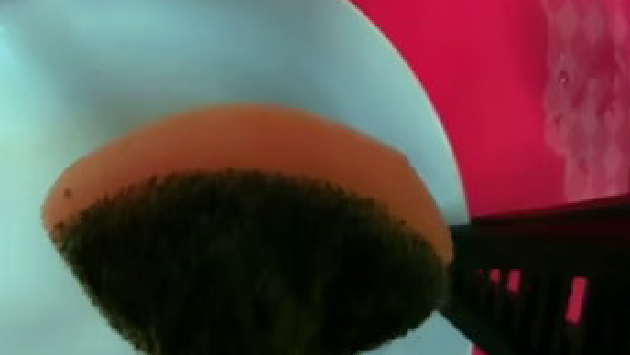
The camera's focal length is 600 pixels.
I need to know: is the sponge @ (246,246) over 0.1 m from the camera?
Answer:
No
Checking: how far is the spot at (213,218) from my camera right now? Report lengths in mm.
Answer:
About 69 mm
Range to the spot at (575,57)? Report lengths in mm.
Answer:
About 229 mm
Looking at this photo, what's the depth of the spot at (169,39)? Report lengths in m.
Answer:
About 0.122 m
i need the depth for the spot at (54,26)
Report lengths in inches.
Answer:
About 4.1 in
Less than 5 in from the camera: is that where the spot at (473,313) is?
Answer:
No
